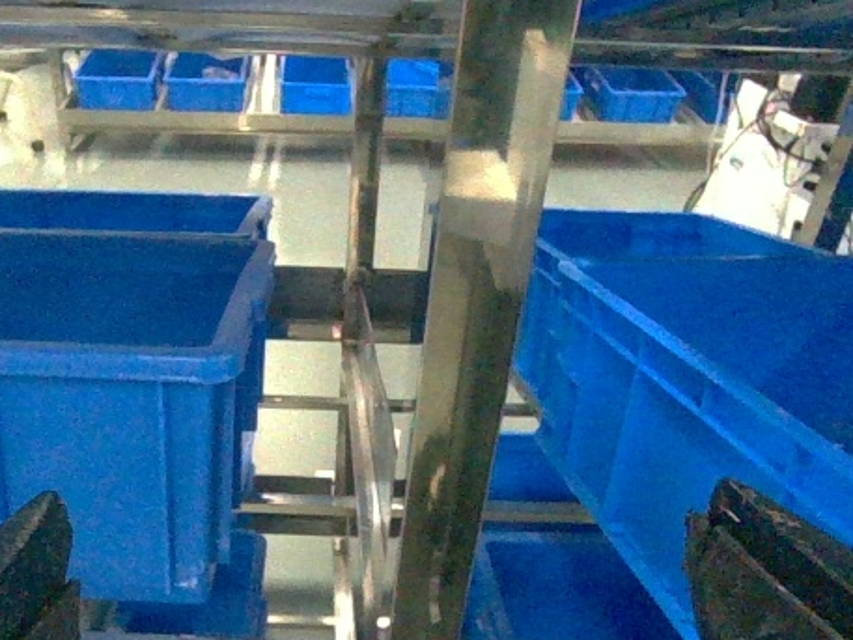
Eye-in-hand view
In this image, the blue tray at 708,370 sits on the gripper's right.
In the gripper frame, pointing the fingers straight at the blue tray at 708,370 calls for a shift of 20.1 cm right and 14.7 cm down.
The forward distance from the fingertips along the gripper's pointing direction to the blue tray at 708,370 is 26.7 cm.
